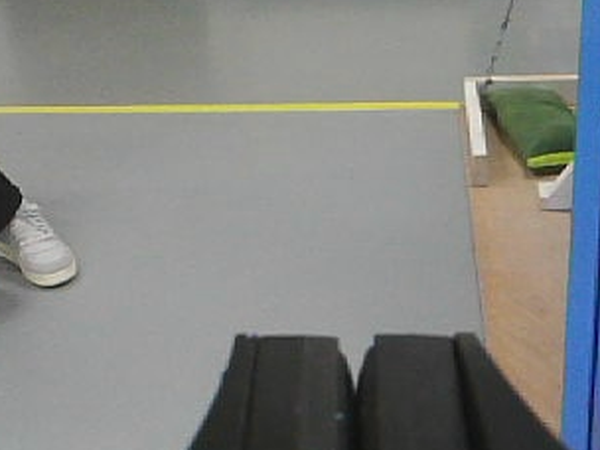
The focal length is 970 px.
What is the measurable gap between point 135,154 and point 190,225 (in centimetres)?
45.9

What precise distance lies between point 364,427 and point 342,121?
2.597 meters

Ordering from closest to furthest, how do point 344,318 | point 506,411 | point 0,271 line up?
point 506,411 → point 344,318 → point 0,271

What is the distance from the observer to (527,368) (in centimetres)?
161.3

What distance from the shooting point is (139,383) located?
169.8 cm

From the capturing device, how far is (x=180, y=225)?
2200 mm

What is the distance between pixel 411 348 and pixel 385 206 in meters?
2.106

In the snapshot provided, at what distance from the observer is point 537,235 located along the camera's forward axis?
199.9cm

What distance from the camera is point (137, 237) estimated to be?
215.9 centimetres

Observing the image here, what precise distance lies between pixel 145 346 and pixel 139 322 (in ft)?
0.258

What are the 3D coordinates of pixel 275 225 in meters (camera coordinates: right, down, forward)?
(-0.055, 0.001, 2.167)

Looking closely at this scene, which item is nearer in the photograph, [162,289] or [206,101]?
[162,289]

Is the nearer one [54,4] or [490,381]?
[490,381]

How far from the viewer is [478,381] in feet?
0.352

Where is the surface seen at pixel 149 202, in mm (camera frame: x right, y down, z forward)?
(-354, -55, 2311)

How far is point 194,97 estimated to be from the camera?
2912 millimetres

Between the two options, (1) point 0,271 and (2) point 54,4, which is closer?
(1) point 0,271

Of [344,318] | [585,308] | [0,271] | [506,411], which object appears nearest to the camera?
[506,411]

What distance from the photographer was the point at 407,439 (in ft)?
0.325

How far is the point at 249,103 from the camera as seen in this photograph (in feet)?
9.346

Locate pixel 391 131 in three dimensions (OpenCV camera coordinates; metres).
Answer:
(0.245, -0.251, 2.584)

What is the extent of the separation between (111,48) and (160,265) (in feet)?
5.135

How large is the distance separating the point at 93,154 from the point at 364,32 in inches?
47.96
